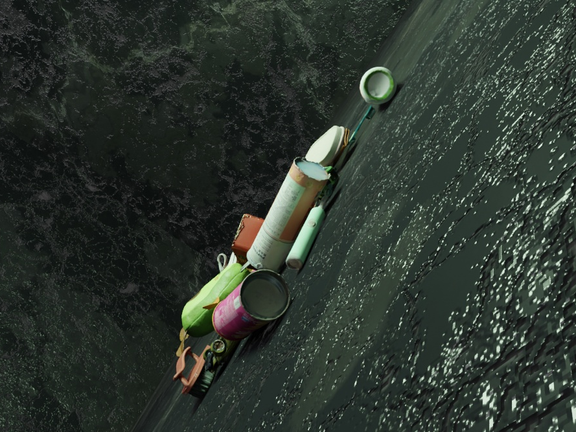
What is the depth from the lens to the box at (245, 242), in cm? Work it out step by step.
Edge pixels: (256, 216), (237, 261)
Real span parallel to the image plane ≈ 10.9 cm
Span in the image = √((256 − 237)² + (261 − 216)²) = 49 px
Focal length ≈ 590 px
Depth = focal length × real span / span in the image = 590 × 10.9 / 49 = 131.2 cm
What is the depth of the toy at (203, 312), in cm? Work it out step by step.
Edge pixels: (236, 261), (176, 355)
Real span parallel to the image plane ≈ 24.9 cm
Span in the image = √((236 − 176)² + (355 − 261)²) = 112 px
Depth = focal length × real span / span in the image = 590 × 24.9 / 112 = 131.2 cm
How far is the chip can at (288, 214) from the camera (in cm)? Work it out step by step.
Edge pixels: (315, 162), (261, 268)
Real span parallel to the image plane ≈ 21.4 cm
Span in the image = √((315 − 261)² + (268 − 162)²) = 119 px
Depth = focal length × real span / span in the image = 590 × 21.4 / 119 = 106.1 cm
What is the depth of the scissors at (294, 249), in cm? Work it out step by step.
Edge pixels: (247, 263), (324, 216)
Real span parallel to the image plane ≈ 17.8 cm
Span in the image = √((324 − 247)² + (263 − 216)²) = 90 px
Depth = focal length × real span / span in the image = 590 × 17.8 / 90 = 116.7 cm
